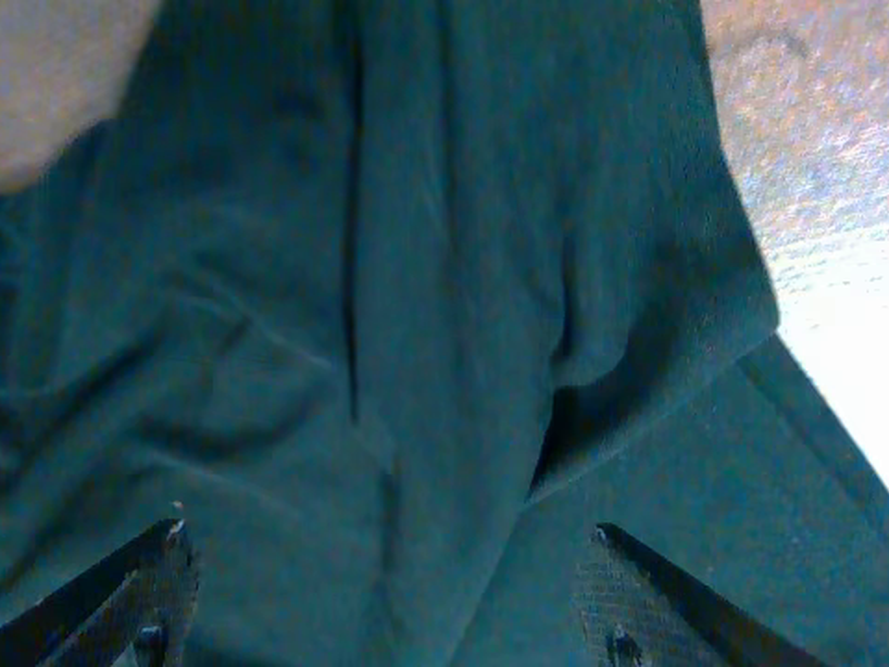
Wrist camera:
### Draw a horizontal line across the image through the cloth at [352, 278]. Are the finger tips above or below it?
below

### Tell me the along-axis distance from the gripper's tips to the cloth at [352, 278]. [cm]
14.6 cm

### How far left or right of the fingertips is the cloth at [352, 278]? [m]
left by 0.013 m

